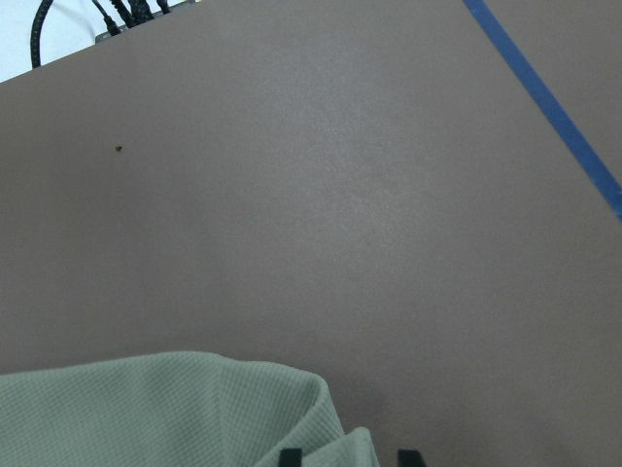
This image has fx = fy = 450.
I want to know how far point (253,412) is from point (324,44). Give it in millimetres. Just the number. 198
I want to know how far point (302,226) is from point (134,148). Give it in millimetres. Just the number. 105
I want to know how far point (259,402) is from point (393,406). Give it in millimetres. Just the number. 56
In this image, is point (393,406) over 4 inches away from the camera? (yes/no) Yes.
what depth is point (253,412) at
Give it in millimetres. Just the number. 180
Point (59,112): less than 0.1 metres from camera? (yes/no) No.
